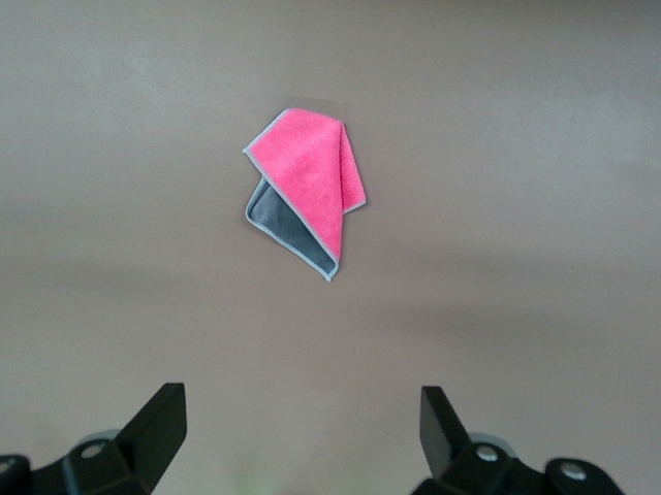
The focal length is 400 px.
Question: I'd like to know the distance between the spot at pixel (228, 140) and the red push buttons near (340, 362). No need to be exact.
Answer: I'd need a view that shows the red push buttons, and this one doesn't.

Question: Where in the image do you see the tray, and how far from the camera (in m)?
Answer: No tray in view, so I can't say.

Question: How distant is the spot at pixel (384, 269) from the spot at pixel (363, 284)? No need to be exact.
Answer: I'd say 0.04 m.

